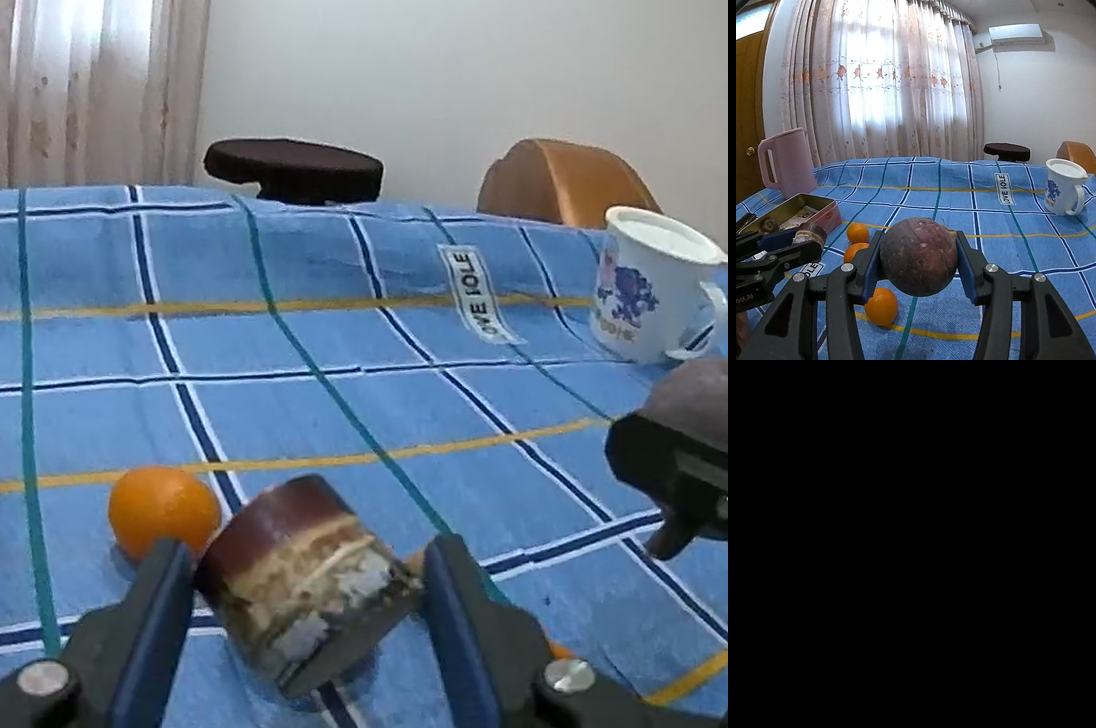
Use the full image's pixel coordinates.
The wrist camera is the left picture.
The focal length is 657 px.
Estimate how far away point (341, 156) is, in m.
2.188
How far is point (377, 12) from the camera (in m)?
2.210
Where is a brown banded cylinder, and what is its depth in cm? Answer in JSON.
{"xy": [309, 598], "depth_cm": 10.4}
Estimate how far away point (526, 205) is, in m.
1.542
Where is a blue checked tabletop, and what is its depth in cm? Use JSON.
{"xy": [218, 341], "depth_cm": 37.7}
